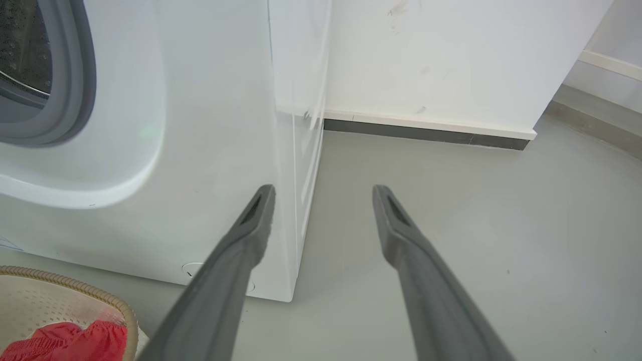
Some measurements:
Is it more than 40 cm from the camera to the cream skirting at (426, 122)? Yes
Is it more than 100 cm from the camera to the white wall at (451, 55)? No
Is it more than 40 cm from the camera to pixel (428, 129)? Yes
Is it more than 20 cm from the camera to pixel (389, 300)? Yes
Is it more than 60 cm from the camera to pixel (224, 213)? No
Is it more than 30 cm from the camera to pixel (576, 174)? Yes
